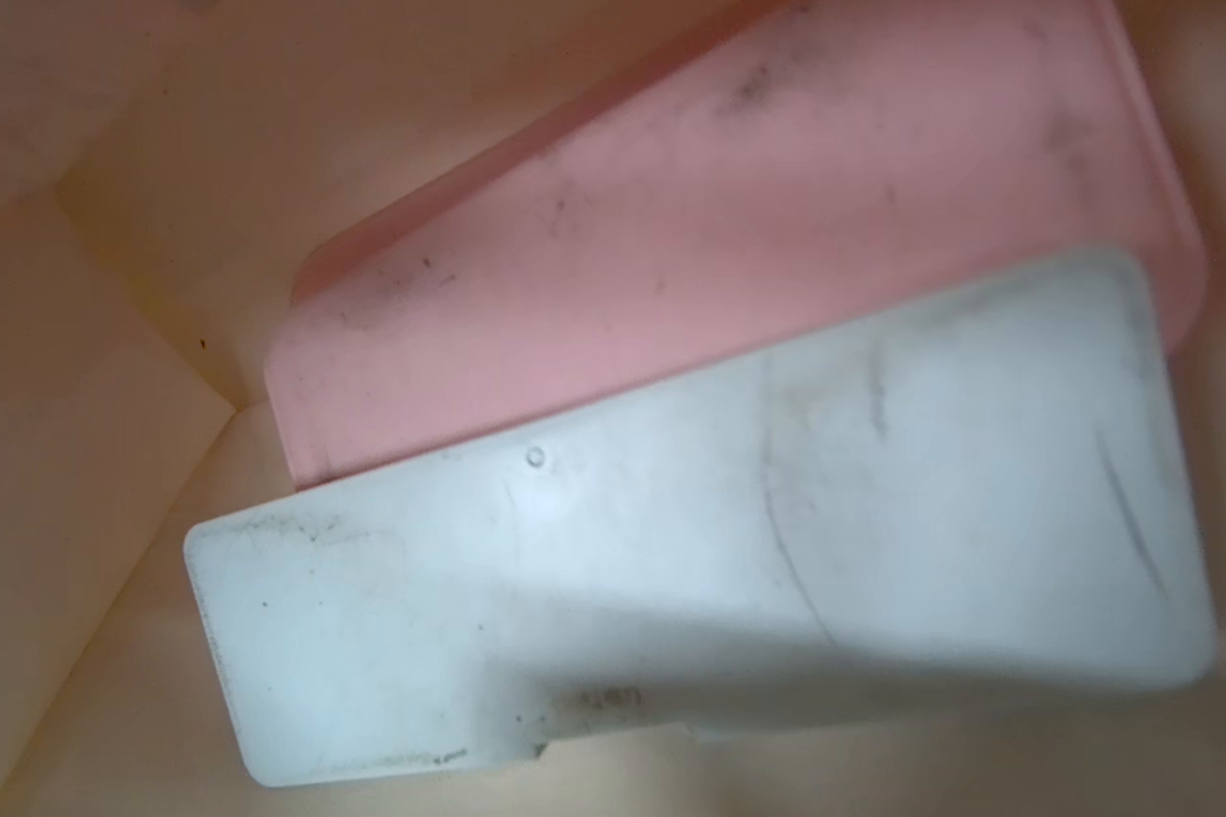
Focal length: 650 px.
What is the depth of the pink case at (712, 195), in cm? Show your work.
Real size ≈ 16.6 cm
Edge pixels: (378, 249), (1157, 125)
Size in pixels = √((1157 − 378)² + (249 − 125)²) = 789 px
Distance from the camera = focal length × real size / size in pixels = 650 × 16.6 / 789 = 13.7 cm
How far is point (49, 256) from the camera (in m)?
0.190
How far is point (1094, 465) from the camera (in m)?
0.104
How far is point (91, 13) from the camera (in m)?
0.141
